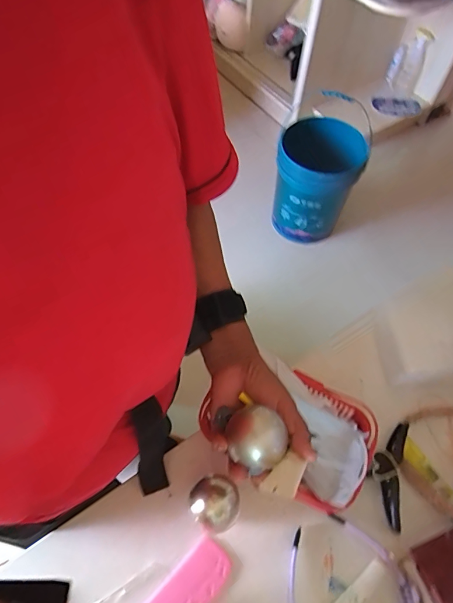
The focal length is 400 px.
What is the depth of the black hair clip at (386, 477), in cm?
48.0
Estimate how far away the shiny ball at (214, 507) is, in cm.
44.7
